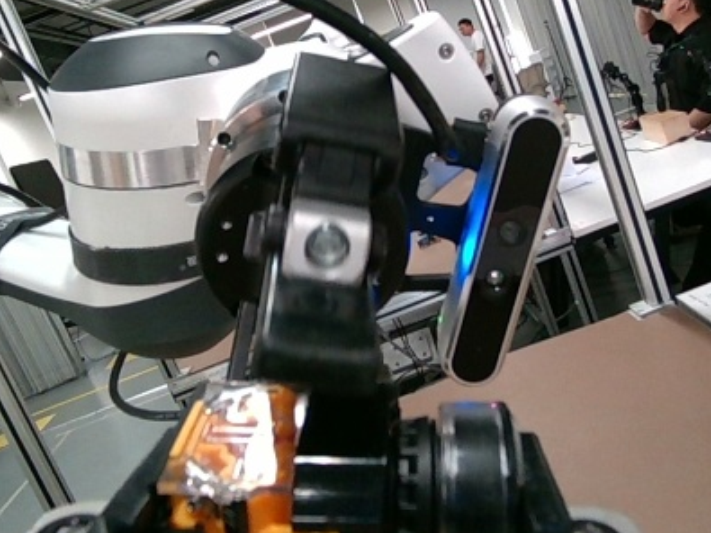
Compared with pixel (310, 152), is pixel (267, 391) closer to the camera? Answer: yes
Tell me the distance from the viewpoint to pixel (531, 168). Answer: 228 mm
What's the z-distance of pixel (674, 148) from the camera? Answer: 2329 mm
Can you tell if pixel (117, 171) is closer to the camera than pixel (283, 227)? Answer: no
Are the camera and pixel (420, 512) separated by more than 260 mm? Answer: no
